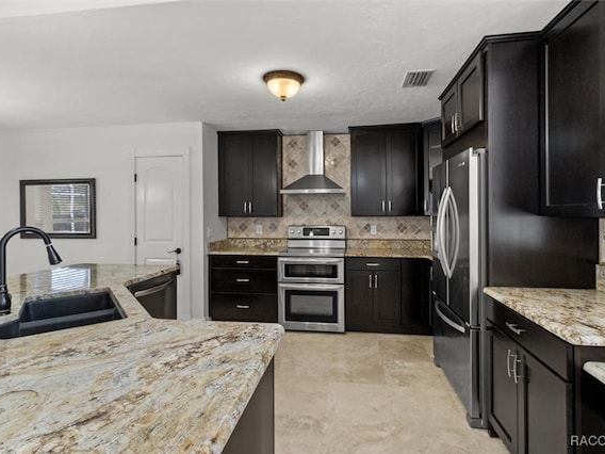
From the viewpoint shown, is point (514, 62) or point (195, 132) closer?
point (514, 62)

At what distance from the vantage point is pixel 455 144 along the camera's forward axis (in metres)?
2.56

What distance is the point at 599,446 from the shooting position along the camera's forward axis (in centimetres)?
119

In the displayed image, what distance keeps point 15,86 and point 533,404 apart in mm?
4281

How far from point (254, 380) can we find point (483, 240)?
1690mm

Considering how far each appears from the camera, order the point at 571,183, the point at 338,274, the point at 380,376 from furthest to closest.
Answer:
the point at 338,274
the point at 380,376
the point at 571,183

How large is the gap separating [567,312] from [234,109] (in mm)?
3135

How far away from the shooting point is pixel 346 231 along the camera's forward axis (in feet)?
14.4

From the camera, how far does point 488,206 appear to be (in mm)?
1937

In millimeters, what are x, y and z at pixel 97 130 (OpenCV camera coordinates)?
(-2506, -1180, 4045)

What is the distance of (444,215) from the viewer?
7.65 feet

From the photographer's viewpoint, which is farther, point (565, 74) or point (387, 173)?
point (387, 173)

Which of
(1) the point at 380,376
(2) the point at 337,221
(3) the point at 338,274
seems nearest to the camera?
(1) the point at 380,376

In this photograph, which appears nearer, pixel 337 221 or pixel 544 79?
pixel 544 79

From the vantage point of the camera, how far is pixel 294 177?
4.51 m

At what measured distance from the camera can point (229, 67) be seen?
2.43 metres

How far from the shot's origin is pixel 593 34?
4.83 ft

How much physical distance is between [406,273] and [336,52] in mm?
2383

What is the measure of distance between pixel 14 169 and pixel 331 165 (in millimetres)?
4094

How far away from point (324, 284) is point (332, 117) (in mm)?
1883

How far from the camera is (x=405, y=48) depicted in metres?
2.14

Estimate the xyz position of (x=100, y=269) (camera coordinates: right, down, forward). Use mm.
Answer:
(-1557, 325, 2552)

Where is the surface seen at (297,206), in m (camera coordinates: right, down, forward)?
(-0.06, -0.29, 4.49)
